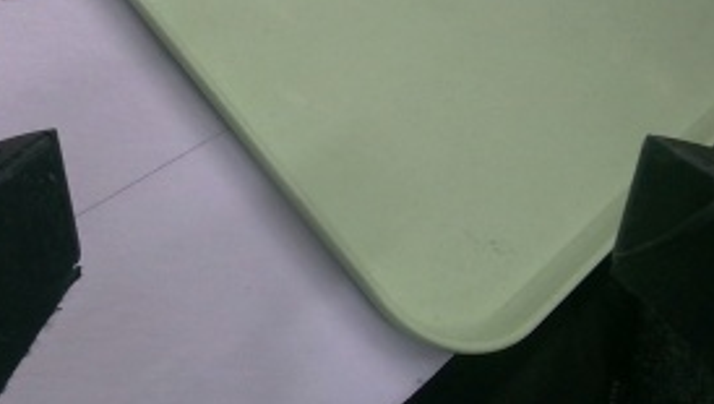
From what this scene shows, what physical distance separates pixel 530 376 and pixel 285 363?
0.08 m

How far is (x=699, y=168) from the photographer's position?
0.253 feet

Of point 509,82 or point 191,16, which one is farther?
point 509,82

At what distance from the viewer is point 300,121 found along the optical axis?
0.662 feet

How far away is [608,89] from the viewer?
0.25m

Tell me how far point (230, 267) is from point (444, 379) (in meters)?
0.08

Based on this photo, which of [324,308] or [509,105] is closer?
[324,308]

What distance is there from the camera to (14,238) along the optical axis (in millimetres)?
72

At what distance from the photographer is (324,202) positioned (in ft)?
0.63

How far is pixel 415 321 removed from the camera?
178 millimetres

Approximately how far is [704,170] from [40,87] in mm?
188

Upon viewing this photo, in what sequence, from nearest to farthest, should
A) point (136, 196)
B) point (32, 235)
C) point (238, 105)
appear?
point (32, 235) < point (136, 196) < point (238, 105)

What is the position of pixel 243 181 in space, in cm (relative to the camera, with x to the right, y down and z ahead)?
(-3.9, -0.7, 19.0)

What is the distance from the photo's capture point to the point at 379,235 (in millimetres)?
192

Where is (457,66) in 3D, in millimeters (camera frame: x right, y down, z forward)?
(40, -55, 233)

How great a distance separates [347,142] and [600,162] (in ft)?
0.34

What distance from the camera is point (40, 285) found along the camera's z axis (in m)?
0.08

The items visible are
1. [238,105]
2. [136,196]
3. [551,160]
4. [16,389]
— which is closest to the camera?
[16,389]

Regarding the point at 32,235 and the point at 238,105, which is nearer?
the point at 32,235

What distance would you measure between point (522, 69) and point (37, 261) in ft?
0.69

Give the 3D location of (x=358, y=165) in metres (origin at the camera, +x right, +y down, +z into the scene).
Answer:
(0.000, -0.013, 0.201)

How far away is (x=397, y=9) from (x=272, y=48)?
59 mm

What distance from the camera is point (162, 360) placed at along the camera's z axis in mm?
158
